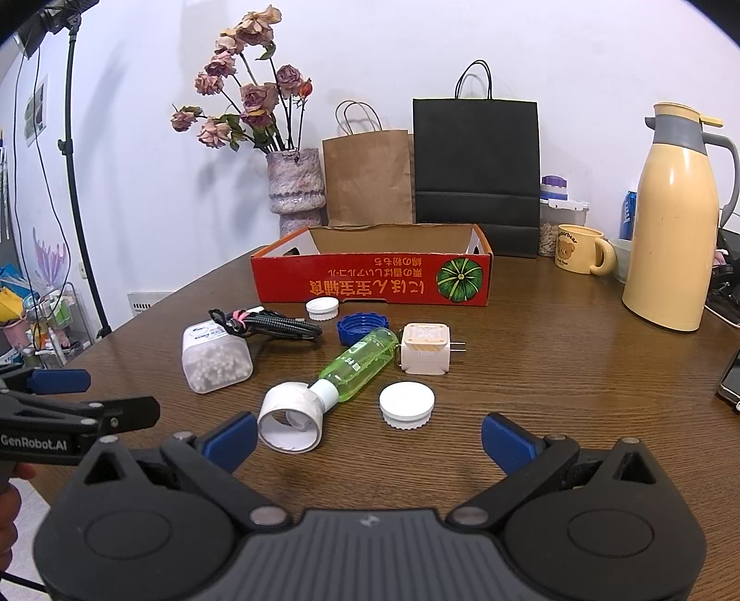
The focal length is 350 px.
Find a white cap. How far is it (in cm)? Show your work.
Location: (407, 403)
Edge pixels: (379, 405), (433, 405)
Apparent span = 433 - 379 = 54 px
Real span ≈ 3.8 cm
Distance from the camera = focal length · real span / apparent span = 350 · 3.8 / 54 = 24.6 cm
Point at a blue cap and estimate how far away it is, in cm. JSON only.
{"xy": [355, 326], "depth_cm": 36.1}
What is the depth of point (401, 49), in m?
0.580
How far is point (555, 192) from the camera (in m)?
0.568
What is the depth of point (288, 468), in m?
0.214
